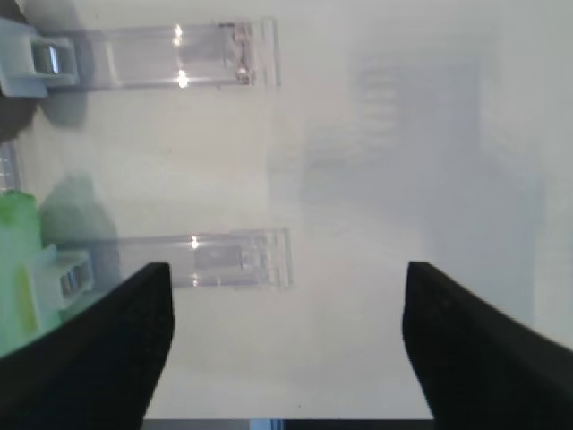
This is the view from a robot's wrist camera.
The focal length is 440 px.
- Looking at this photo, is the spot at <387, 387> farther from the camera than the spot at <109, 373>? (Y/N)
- Y
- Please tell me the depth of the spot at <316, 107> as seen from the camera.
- 263 mm
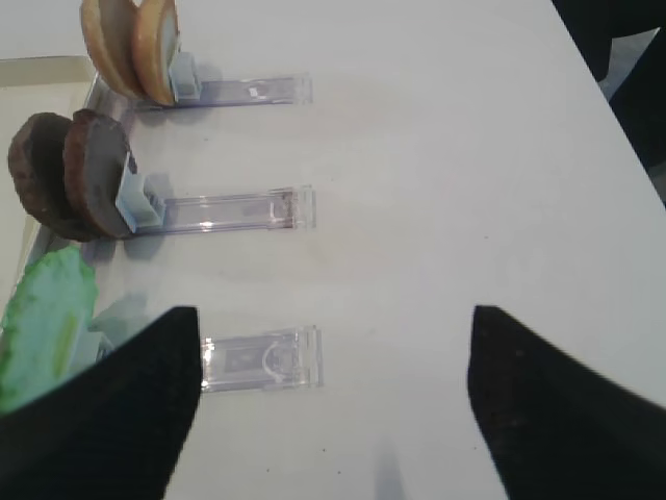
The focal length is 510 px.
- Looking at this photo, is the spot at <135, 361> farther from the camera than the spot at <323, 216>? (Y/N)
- N
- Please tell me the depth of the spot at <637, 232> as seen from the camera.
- 379 mm
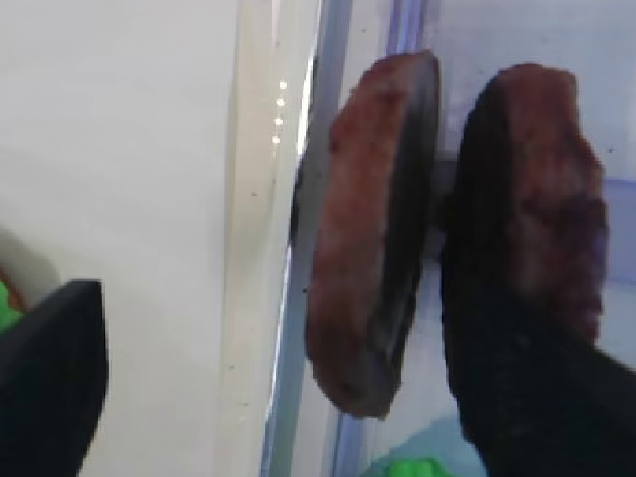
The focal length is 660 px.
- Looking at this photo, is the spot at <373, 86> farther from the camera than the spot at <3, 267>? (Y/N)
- N
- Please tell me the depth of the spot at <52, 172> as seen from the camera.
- 215 mm
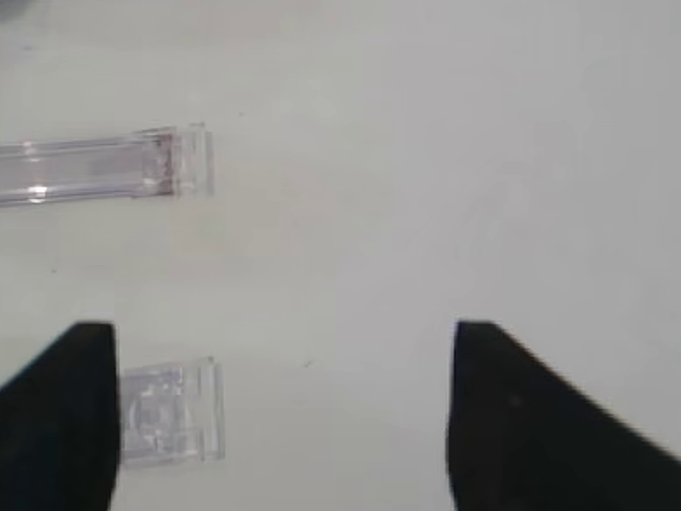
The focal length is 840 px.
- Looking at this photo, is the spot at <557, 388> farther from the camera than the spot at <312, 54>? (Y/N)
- N
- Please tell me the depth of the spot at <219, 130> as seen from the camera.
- 407 mm
